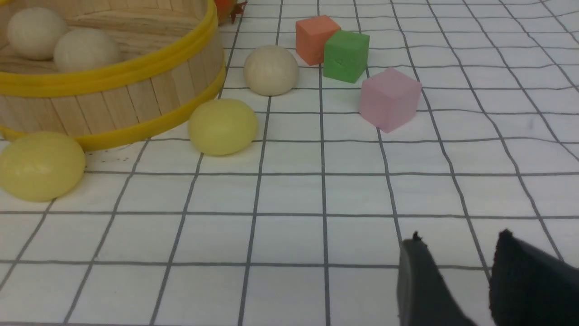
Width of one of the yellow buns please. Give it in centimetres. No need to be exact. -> 5 cm
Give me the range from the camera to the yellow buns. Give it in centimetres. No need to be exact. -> 31 cm
